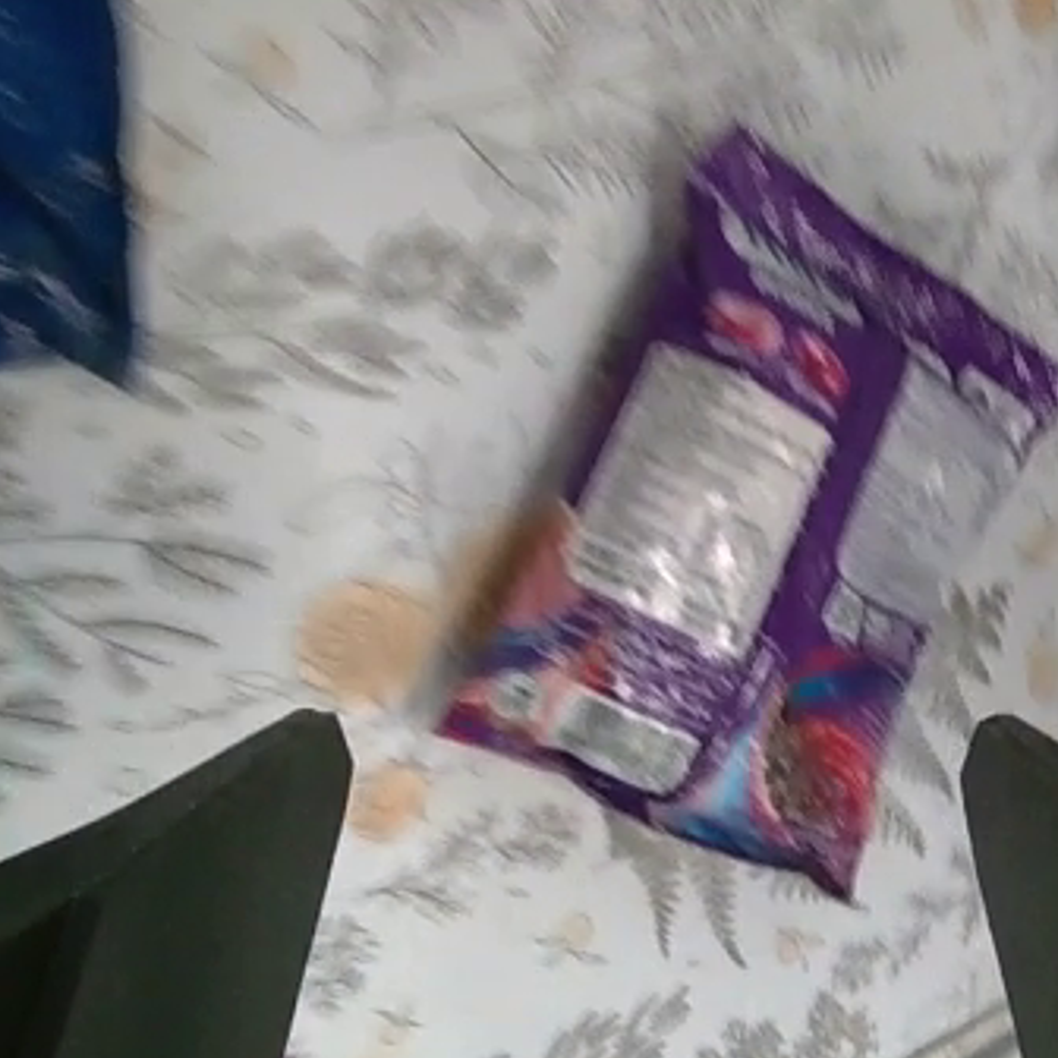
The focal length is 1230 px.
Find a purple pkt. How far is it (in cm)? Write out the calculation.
Location: (817, 420)
Endpoints: (638, 820), (895, 249)
Size in pixels = √((895 − 638)² + (820 − 249)²) = 626 px
Actual size ≈ 15.9 cm
Distance from the camera = focal length × actual size / size in pixels = 1230 × 15.9 / 626 = 31.2 cm
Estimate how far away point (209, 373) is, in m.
0.251
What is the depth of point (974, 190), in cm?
36.0
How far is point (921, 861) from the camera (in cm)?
38.5
